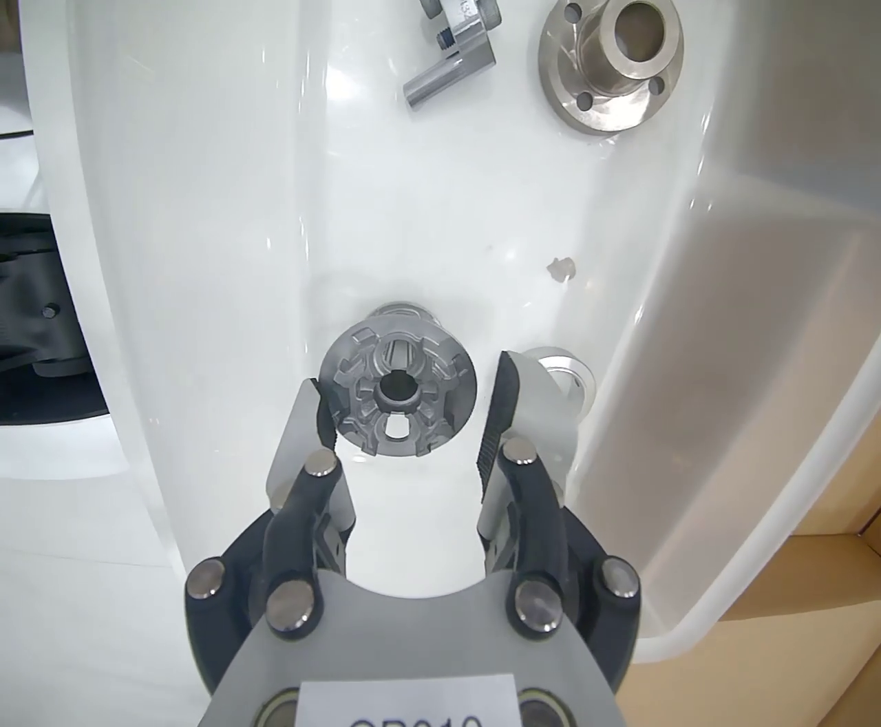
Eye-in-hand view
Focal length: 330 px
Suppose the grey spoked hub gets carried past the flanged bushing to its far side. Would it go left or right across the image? right
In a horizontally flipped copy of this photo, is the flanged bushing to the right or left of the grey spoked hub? left
